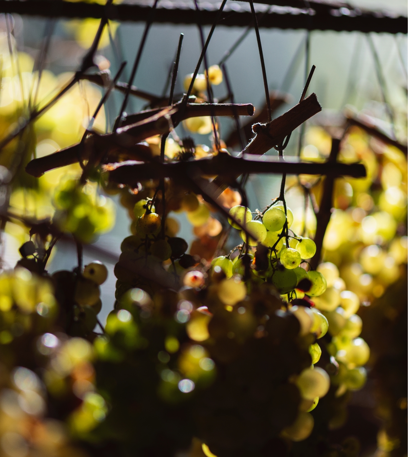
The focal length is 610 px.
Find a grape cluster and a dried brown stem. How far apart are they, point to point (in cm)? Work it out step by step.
Grape cluster: at (82, 210), depth ≈ 31.6 cm
Dried brown stem: at (282, 126), depth ≈ 33.7 cm
Gap in the image plane ≈ 11.6 cm
Depth gap = 33.7 - 31.6 = 2.1 cm
Distance = √(gap in the image plane² + depth gap²) = √(11.6² + 2.1²) = 11.8 cm
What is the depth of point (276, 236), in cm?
36.6
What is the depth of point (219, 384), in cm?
28.7
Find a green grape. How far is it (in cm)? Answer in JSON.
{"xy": [313, 383], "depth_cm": 29.9}
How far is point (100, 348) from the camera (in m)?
0.280
